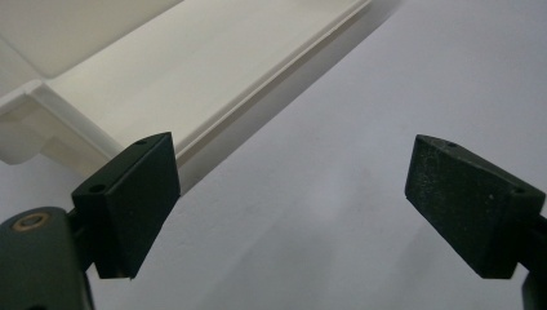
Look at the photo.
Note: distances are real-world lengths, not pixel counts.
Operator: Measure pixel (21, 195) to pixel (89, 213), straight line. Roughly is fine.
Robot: 17 centimeters
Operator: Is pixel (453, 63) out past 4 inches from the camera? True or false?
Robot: True
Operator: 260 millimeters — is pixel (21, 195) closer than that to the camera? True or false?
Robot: True
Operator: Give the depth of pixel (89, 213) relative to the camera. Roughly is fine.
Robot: 6 centimeters
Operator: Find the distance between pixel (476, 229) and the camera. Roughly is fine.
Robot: 7 centimeters
